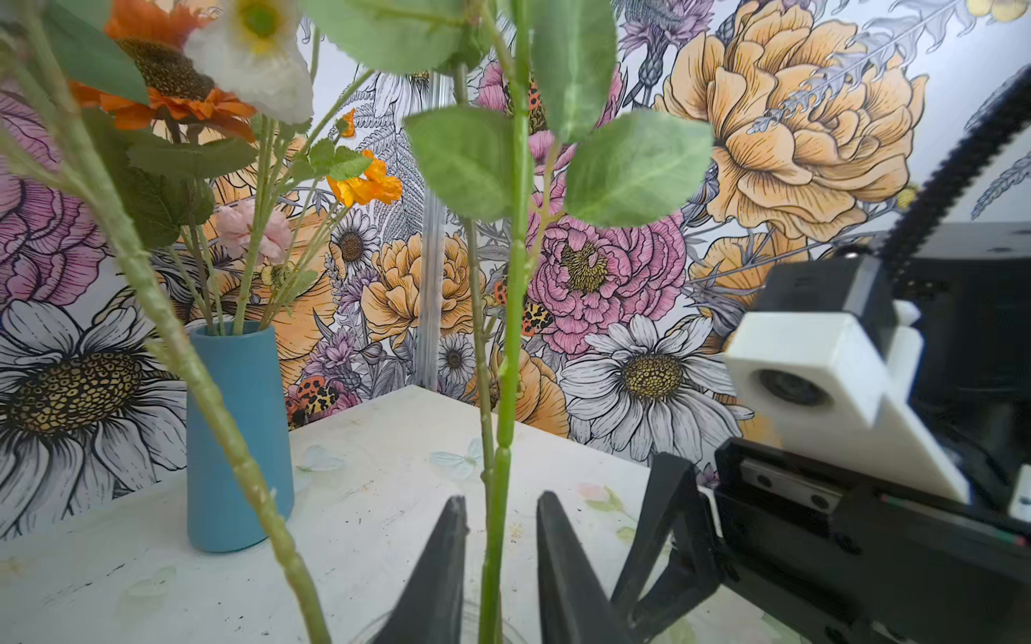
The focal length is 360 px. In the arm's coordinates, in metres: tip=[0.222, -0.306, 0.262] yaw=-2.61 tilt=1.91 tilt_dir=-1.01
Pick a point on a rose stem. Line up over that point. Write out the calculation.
Rose stem: at (494, 530)
Going straight down, the gripper lands at: (499, 518)
Offset right in the image ≈ -0.001 m
Offset up in the image ≈ -0.006 m
Image right, in the arm's axes = (cos(yaw), sin(yaw)) = (cos(-2.61), sin(-2.61)) = (-0.862, -0.507)
Image up, in the arm's axes = (-sin(yaw), cos(yaw)) = (0.507, -0.862)
Move = offset right × image right + offset up × image up = -0.001 × (-0.862, -0.507) + (-0.006) × (0.507, -0.862) = (-0.002, 0.006) m
Target = tip + move = (0.222, -0.306) + (-0.002, 0.006) = (0.220, -0.300) m
Distance to move = √((-0.002)² + 0.006²) = 0.006 m
Lined up to begin with (within 0.02 m)? 0.006 < 0.02, so yes
